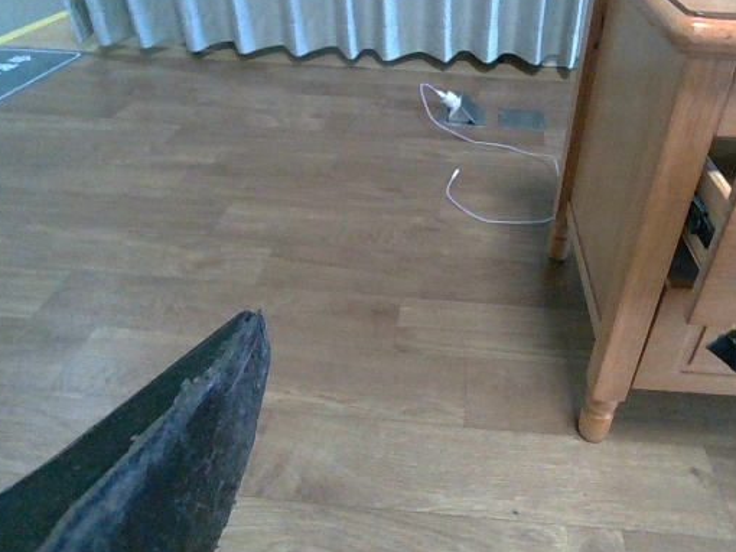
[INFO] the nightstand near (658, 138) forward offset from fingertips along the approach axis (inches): 14.0
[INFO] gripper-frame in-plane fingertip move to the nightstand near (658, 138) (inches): right: 6.6, down: 4.1
